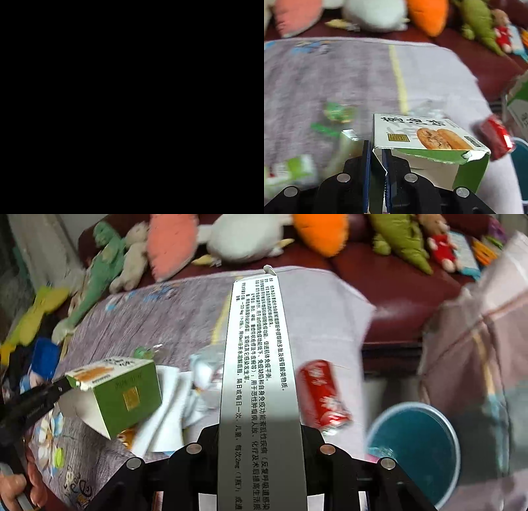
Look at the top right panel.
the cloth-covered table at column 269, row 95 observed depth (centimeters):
29.6
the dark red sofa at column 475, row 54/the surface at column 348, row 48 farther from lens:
dark red sofa at column 475, row 54
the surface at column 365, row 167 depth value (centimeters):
8.4
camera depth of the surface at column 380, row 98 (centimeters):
35.9
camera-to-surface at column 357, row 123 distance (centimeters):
30.8
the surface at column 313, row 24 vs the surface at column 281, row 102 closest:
surface at column 281, row 102
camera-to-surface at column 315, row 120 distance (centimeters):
29.1
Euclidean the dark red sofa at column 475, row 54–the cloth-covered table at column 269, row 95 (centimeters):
87.1
